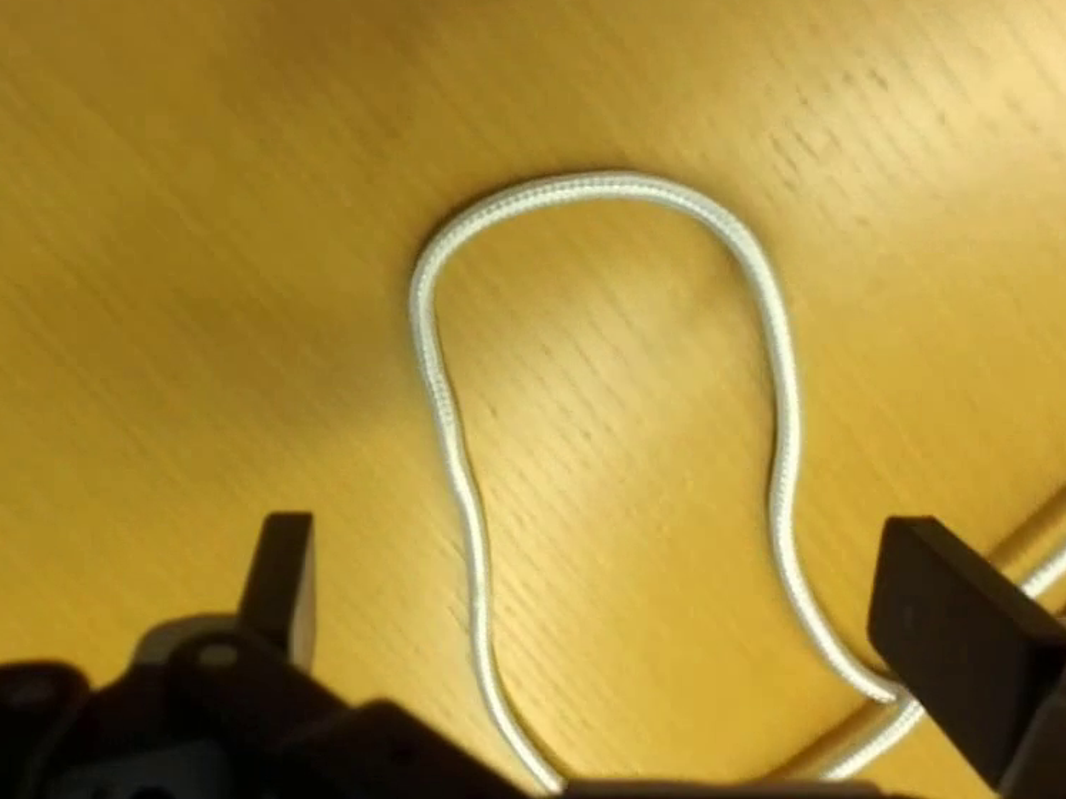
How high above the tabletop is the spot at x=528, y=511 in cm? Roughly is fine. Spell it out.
zero centimetres
